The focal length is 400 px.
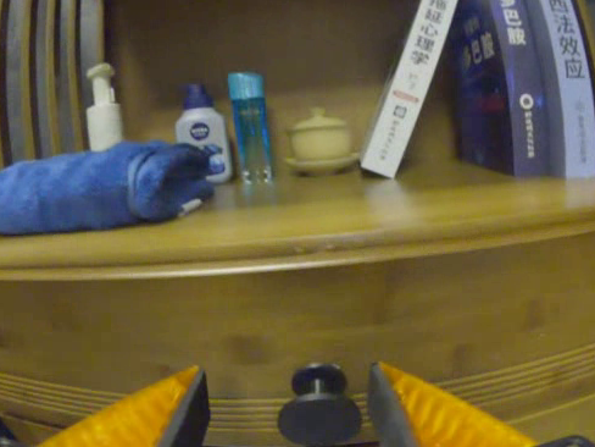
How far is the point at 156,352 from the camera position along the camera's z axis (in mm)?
188

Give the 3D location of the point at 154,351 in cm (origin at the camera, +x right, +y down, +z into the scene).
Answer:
(-7.4, 7.6, 18.8)

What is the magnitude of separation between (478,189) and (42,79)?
439 mm

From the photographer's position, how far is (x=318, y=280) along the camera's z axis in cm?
17.7

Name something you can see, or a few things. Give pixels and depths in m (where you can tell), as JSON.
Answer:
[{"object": "shut wooden drawer", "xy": [312, 329], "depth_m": 0.182}, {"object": "bench", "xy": [360, 213]}]

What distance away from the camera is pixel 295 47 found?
0.483 m

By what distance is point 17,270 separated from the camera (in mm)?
195

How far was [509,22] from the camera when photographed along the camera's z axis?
0.261m

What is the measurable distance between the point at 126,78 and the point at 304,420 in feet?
1.759

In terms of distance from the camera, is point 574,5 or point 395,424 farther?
point 574,5

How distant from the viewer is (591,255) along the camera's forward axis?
17.3 centimetres

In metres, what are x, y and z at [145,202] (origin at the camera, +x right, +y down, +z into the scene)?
(-0.097, -0.016, 0.243)

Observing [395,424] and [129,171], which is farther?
[129,171]

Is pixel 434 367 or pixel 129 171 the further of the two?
pixel 129 171

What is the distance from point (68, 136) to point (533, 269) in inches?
18.43

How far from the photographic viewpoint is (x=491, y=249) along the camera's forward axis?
173 millimetres

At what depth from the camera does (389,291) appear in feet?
0.581

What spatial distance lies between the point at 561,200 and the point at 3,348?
362mm
